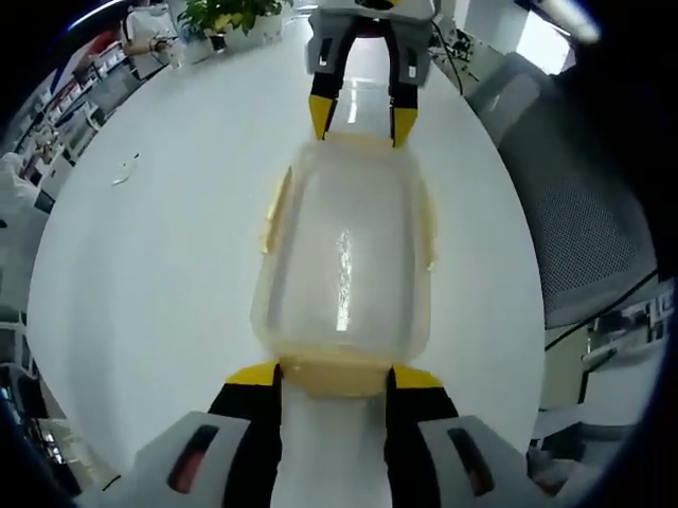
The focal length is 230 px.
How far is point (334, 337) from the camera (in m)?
0.138
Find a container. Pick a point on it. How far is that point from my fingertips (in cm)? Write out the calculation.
Where the fingertips would meet: at (331, 348), depth ≈ 12.4 cm
Container: at (342, 304), depth ≈ 15.0 cm
Forward = object depth - fingertip depth = 15.0 - 12.4 = 2.6 cm
Right of the fingertips ≈ 0.7 cm
Down from the fingertips ≈ -2.2 cm
Distance = √(forward² + right² + down²) = √(2.6² + 0.7² + (-2.2)²) = 3.5 cm
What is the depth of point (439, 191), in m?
0.204
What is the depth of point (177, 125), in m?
0.262
